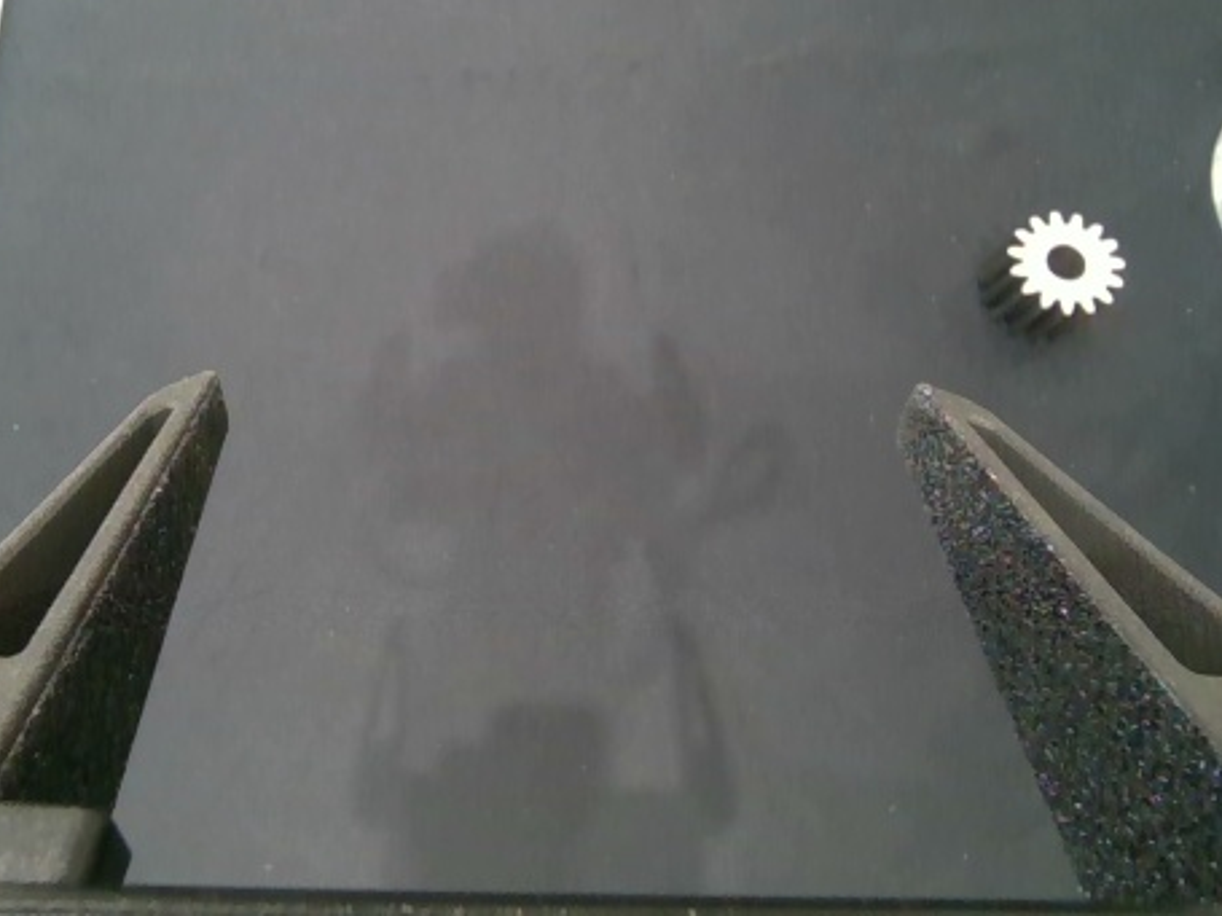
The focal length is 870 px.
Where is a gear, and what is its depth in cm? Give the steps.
Location: (1056, 283)
Edge pixels: (1019, 329), (1094, 224)
Size in the image = sqrt((1094 - 1019)^2 + (329 - 224)^2) = 129 px
Physical size ≈ 4.7 cm
Depth = focal length * physical size / size in the image = 870 * 4.7 / 129 = 31.7 cm
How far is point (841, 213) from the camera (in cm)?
36.7
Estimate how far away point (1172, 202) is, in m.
0.361
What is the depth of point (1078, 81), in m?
0.377
